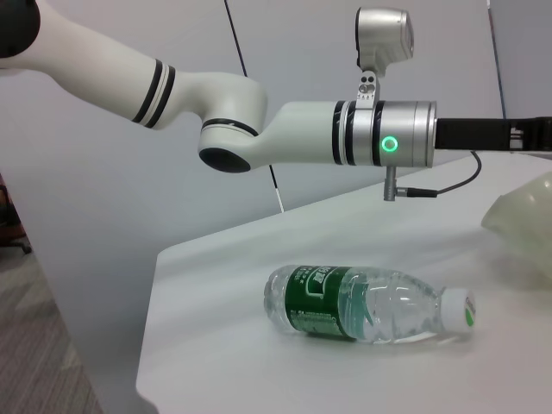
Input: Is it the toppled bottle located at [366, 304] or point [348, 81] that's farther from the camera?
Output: Point [348, 81]
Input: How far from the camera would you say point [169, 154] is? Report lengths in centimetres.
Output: About 82.3 cm
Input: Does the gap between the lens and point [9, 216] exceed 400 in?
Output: No
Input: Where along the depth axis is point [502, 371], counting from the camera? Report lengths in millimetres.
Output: About 363 mm
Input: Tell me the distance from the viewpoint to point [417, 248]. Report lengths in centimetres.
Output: About 59.0 cm
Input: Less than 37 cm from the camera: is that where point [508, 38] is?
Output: No
